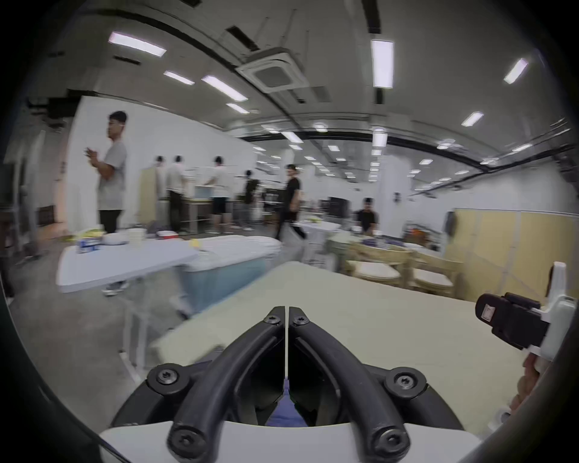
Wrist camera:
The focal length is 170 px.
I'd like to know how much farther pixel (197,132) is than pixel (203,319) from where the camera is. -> Around 351.2 cm.
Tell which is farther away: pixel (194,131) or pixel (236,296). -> Pixel (194,131).
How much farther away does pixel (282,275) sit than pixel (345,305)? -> Around 27.1 cm.
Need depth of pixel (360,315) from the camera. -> Around 75.3 cm.
